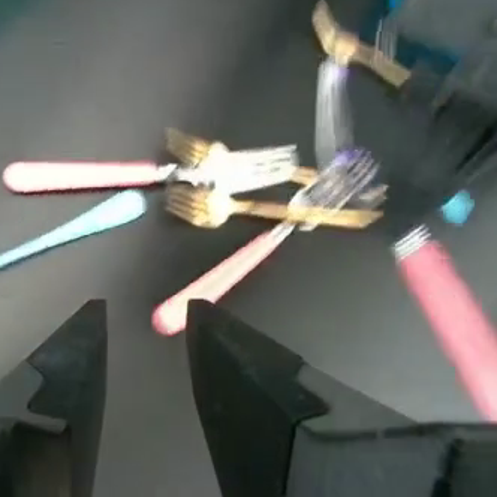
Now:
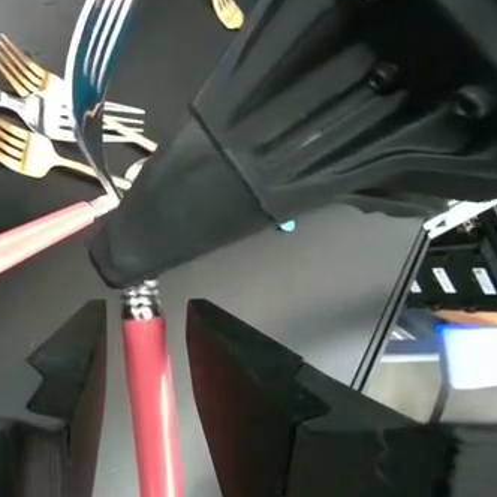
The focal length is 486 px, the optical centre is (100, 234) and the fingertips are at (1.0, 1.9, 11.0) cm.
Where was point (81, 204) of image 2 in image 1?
[263, 235]
